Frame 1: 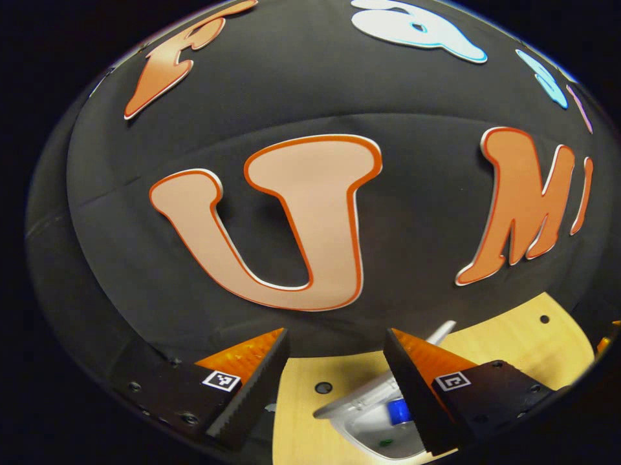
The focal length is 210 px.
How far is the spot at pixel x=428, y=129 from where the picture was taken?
18.9 centimetres

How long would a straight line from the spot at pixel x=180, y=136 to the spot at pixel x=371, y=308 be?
45.7 centimetres

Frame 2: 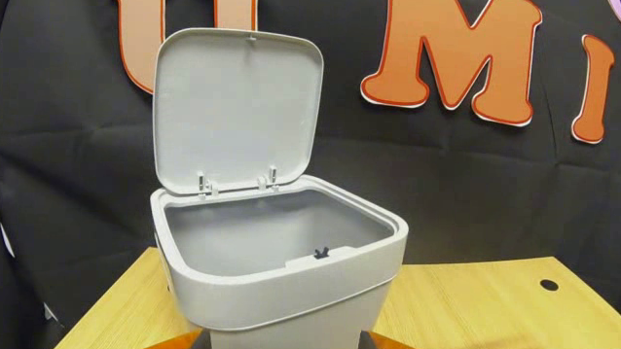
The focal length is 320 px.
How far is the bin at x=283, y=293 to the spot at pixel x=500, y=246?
72.7 centimetres

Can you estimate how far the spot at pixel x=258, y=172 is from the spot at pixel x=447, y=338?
47.4 centimetres

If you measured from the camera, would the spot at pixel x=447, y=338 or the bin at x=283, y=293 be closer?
The bin at x=283, y=293

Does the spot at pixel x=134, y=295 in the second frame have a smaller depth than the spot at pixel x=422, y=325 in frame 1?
No

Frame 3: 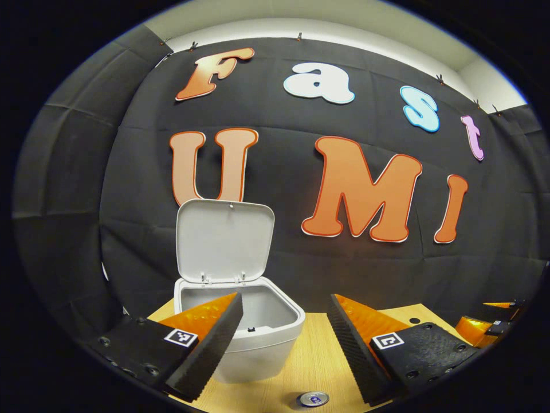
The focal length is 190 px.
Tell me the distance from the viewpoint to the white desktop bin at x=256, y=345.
20.6 centimetres

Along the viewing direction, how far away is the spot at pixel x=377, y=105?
46.4 centimetres

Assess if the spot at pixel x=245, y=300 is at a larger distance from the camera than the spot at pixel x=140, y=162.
No

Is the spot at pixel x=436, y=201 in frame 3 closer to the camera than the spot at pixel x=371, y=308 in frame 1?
No

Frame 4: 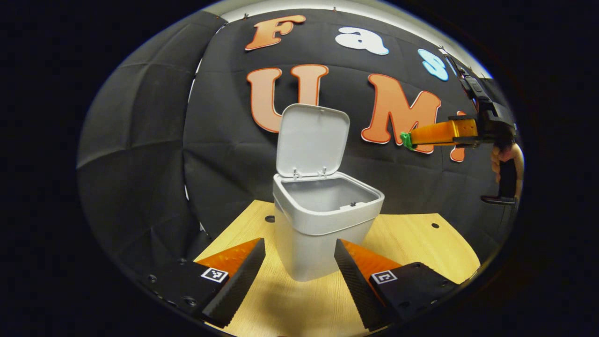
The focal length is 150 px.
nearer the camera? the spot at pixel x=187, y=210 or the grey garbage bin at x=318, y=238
The grey garbage bin at x=318, y=238

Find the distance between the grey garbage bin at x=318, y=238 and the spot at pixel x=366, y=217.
11.3 centimetres

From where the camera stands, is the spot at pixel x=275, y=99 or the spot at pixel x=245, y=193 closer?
The spot at pixel x=275, y=99

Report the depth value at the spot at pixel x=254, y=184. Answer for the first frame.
22.9 centimetres

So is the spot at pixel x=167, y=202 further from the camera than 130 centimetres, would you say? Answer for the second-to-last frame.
No

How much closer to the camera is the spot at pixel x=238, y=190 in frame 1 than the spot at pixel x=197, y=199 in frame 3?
7.9 centimetres

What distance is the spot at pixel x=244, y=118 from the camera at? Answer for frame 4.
57.4 centimetres

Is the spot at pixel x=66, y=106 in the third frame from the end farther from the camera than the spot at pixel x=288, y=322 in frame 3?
Yes

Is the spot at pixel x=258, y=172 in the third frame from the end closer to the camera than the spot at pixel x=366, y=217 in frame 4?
No

